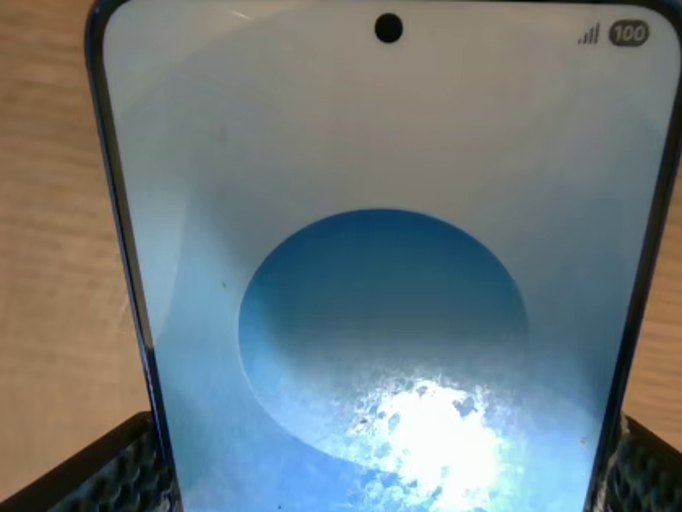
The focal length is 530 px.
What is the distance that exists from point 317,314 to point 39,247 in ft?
0.230

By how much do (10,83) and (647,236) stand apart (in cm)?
11.2

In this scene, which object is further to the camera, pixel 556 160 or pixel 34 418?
pixel 34 418

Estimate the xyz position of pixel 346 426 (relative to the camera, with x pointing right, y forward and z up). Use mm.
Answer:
(1, 87, -28)

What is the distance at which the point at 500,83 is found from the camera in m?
0.066

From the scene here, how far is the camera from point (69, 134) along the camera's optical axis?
0.106m

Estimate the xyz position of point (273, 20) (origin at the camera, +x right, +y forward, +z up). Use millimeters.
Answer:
(-8, 66, 29)

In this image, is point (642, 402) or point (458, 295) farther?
point (642, 402)

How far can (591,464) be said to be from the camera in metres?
0.085

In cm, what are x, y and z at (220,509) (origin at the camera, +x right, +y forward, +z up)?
(-2.2, 9.6, -4.6)

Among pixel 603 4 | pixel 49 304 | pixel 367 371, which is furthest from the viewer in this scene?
pixel 49 304

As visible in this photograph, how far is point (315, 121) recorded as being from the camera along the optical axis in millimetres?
70

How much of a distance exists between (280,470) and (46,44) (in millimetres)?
86

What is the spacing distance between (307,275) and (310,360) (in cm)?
1.4

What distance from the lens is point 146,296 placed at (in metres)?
0.083

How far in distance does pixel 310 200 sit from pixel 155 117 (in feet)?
0.076

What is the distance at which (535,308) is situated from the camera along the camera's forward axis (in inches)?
3.00

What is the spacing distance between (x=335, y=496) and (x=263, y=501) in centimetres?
1.3

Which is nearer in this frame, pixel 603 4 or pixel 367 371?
pixel 603 4

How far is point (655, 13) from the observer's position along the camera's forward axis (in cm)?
6.0

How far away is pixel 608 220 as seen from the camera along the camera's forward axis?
70 mm

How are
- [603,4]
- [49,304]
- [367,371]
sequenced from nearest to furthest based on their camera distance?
[603,4] < [367,371] < [49,304]

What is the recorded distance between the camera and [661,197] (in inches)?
2.71
